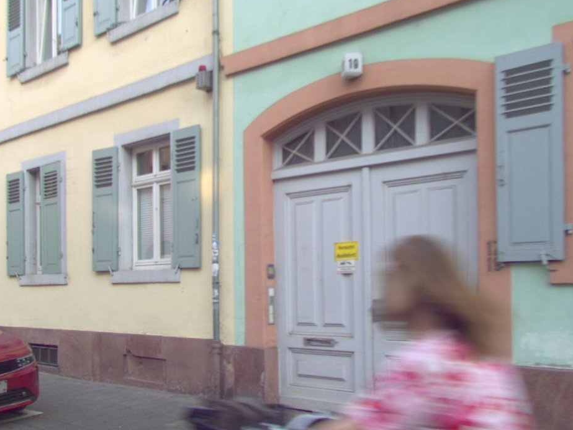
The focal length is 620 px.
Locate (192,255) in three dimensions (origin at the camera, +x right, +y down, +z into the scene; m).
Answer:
(-1.21, 0.50, 7.82)

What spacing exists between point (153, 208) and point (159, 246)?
0.59 meters

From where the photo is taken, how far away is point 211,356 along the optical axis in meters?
7.48

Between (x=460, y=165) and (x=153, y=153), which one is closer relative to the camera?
(x=460, y=165)

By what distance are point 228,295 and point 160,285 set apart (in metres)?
1.19

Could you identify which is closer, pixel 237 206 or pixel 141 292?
pixel 237 206

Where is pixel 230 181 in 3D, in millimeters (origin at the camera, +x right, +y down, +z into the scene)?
(-690, -388, 7527)

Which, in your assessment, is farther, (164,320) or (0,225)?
(0,225)

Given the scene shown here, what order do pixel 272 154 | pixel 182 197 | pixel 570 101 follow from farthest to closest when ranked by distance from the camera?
pixel 182 197, pixel 272 154, pixel 570 101

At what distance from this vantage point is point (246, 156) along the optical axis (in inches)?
292

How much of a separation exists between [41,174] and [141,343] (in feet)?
12.0

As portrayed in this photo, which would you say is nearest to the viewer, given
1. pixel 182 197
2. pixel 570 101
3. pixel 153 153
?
pixel 570 101

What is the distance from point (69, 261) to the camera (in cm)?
950

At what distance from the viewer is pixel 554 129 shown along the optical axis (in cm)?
540

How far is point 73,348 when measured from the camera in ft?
30.4

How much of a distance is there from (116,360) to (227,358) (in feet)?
7.15

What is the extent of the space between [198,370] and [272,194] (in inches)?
90.7

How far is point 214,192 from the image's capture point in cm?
770

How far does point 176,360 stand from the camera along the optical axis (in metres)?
7.86

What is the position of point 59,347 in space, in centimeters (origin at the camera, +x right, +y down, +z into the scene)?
(-362, 203, 944)

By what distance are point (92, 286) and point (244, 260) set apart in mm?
3025

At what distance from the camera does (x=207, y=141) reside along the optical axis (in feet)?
25.8

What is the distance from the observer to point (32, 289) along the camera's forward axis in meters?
10.1
